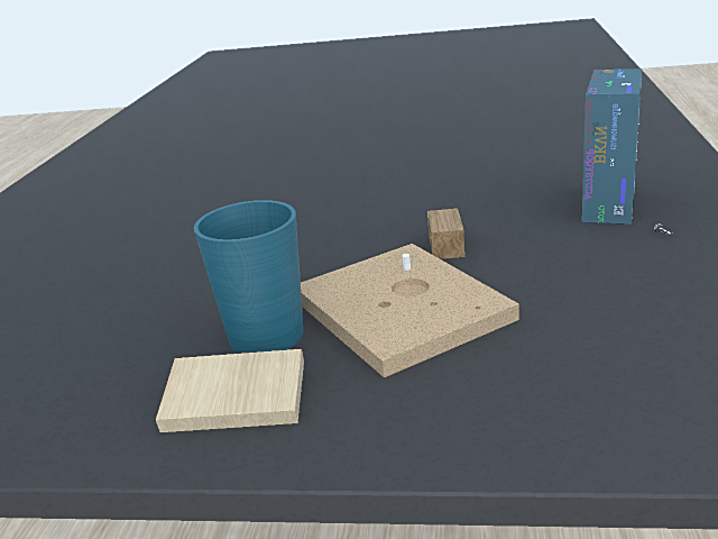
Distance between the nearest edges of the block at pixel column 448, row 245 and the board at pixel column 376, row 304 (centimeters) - 1.3 centimetres
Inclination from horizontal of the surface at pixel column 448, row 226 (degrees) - 2°
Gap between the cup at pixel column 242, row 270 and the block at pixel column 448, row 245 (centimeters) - 17.2 centimetres
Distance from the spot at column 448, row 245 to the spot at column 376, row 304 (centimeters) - 14.2 centimetres
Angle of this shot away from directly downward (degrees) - 64°
